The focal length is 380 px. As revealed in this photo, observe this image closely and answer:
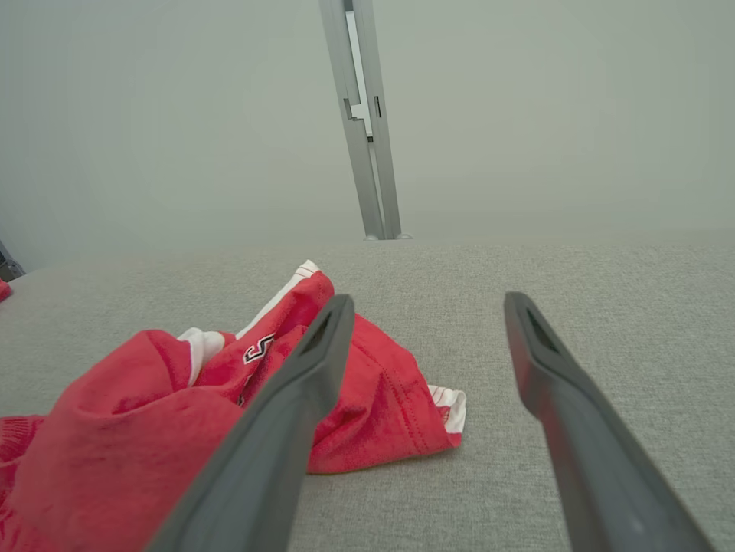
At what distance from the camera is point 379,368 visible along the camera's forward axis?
21.1 centimetres

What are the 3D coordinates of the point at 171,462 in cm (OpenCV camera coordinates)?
(-7.6, 7.3, 15.6)

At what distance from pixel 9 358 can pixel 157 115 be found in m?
0.563

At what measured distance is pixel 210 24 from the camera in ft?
2.148

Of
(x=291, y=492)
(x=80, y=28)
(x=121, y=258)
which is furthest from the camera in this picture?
(x=80, y=28)

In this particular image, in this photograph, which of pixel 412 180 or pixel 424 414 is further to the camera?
pixel 412 180

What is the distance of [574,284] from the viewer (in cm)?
30.8

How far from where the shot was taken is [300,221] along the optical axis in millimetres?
811

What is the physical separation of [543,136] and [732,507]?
0.591 metres

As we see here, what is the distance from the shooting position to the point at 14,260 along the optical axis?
1.067 metres

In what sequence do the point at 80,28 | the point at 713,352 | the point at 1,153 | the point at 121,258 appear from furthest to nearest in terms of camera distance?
the point at 1,153, the point at 80,28, the point at 121,258, the point at 713,352

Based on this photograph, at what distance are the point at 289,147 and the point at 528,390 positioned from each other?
2.391 ft

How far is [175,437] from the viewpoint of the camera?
157 mm

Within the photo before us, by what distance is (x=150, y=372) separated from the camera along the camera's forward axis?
19.1cm

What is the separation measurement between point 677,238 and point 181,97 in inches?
32.27

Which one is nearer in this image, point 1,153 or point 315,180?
point 315,180

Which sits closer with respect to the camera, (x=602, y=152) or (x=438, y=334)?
(x=438, y=334)

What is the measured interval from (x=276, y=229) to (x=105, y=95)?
0.404 metres

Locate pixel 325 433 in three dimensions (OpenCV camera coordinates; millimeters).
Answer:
(-22, 82, 201)

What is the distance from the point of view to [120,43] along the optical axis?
0.707m

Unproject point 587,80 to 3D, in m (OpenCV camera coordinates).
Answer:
(0.346, -0.310, 0.552)

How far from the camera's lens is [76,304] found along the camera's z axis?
1.412ft

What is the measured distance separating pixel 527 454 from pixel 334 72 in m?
0.647
